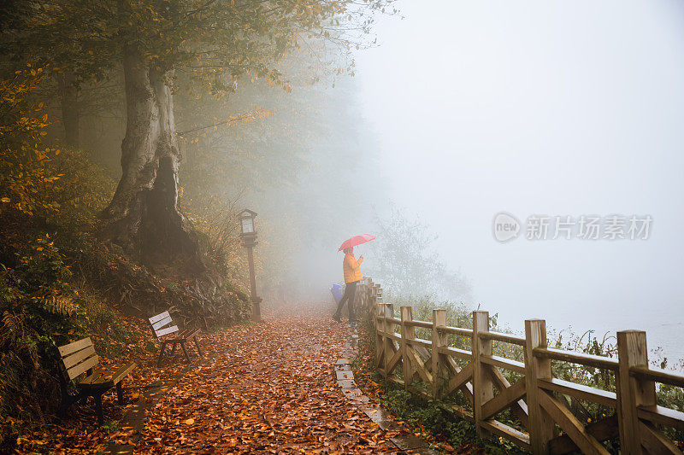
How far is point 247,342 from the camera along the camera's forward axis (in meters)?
10.6

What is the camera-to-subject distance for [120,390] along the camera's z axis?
223 inches

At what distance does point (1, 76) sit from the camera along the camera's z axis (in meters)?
12.1

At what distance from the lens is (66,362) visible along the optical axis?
480 centimetres

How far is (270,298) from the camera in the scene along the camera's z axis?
2709 centimetres

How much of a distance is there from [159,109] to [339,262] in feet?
121

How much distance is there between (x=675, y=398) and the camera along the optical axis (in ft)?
14.8

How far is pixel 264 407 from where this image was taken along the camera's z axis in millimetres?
5895

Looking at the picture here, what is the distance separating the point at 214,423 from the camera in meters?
5.24

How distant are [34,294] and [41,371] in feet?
4.12

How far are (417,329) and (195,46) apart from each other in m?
12.5

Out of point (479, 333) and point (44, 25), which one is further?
point (44, 25)

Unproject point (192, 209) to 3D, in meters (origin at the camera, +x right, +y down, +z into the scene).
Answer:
(-6.44, -0.78, 18.41)

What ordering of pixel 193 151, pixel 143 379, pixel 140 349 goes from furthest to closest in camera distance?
1. pixel 193 151
2. pixel 140 349
3. pixel 143 379

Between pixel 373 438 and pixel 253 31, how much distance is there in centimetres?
1052

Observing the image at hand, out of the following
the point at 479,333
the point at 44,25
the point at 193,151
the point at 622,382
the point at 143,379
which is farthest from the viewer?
the point at 193,151

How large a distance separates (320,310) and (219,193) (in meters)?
8.09

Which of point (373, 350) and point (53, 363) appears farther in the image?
point (373, 350)

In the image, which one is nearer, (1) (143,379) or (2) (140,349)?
(1) (143,379)

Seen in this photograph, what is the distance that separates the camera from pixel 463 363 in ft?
22.0

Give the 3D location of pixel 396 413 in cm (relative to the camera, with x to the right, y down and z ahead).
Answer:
(68, 234, 536)

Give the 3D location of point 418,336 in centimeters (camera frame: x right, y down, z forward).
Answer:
(163, 233, 909)

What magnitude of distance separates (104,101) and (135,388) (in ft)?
44.6
